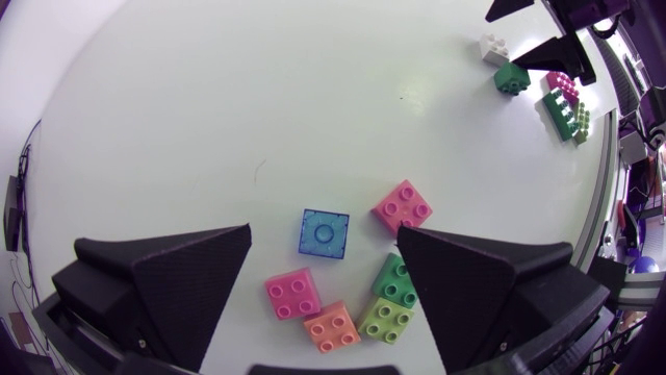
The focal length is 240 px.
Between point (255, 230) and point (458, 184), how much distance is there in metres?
0.169

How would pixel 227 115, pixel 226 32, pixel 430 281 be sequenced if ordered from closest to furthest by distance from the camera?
pixel 430 281, pixel 227 115, pixel 226 32

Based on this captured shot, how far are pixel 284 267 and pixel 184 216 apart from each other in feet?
0.323

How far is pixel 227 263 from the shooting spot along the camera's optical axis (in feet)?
0.294

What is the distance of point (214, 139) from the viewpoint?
19.4cm

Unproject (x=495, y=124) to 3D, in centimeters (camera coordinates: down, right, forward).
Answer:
(-4.4, 17.2, 18.4)

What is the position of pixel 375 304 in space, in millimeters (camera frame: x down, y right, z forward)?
(93, 37, 141)

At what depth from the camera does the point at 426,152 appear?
7.15 inches

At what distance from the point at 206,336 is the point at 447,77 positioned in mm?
265

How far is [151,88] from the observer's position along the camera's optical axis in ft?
0.706

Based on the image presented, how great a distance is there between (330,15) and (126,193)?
29.4cm

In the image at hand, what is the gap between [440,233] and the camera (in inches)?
3.13

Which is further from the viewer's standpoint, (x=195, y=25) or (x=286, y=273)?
(x=195, y=25)

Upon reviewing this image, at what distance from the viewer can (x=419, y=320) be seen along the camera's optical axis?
0.496 feet

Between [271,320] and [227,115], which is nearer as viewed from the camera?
[271,320]

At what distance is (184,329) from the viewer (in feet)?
0.184

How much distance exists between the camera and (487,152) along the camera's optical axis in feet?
0.587

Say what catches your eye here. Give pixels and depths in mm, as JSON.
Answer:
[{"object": "pink-red brick", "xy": [292, 295], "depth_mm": 144}]
